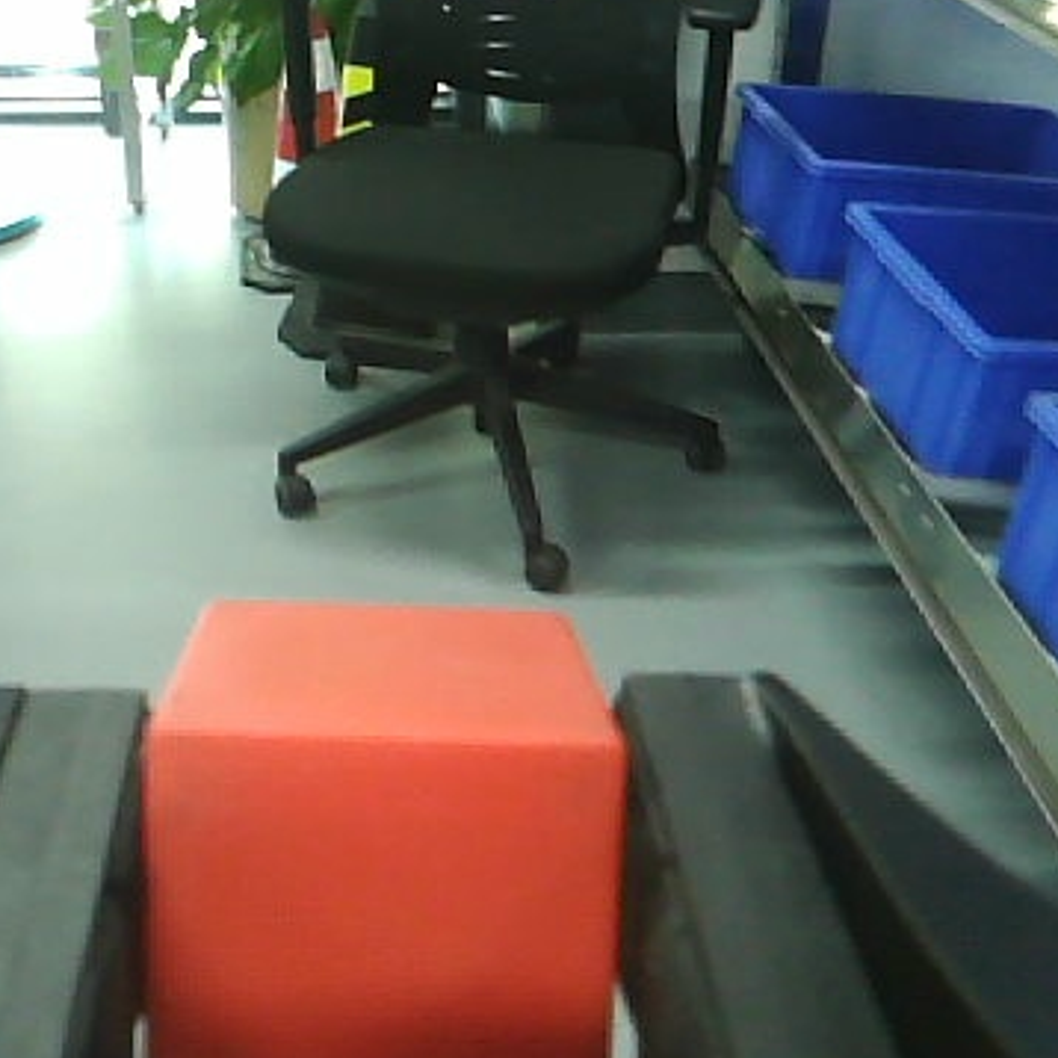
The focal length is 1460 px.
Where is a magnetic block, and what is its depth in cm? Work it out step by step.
Position in the image: (382, 784)
Endpoints: (146, 870), (619, 870)
Size in the image = 619 - 146 = 473 px
Real size ~ 3.1 cm
Depth = focal length * real size / size in the image = 1460 * 3.1 / 473 = 9.6 cm
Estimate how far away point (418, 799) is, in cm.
9.8
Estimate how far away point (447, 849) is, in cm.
9.7
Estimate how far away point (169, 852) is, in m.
0.095
